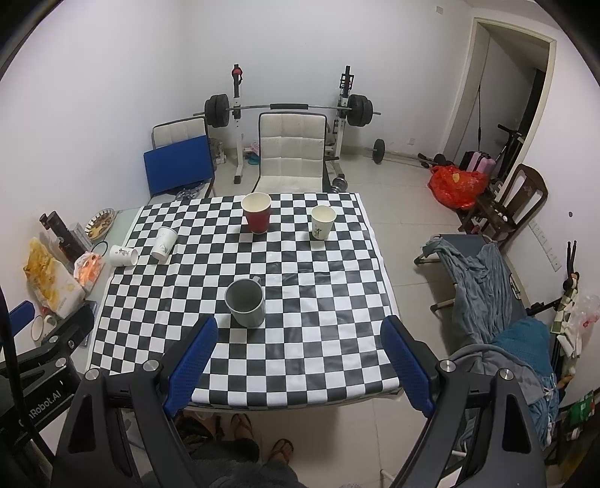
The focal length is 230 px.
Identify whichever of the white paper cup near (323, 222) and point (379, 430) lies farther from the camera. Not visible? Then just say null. Probably point (379, 430).
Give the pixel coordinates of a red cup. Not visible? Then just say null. (257, 213)
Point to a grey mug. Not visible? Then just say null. (246, 302)
